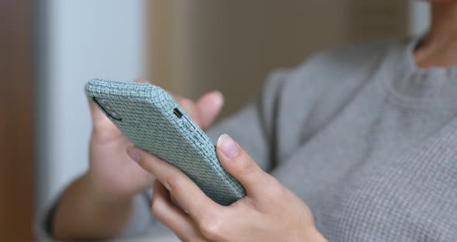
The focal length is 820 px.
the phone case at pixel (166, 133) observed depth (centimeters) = 58.0
